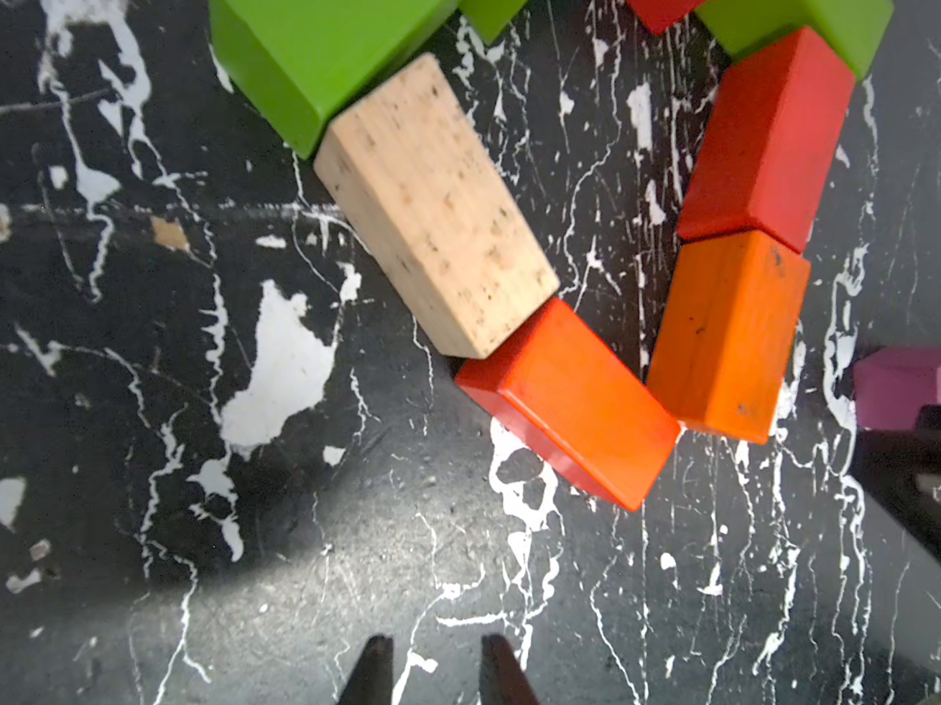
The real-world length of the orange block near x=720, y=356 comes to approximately 5.9 cm.
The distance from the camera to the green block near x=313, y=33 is 9.6 cm.
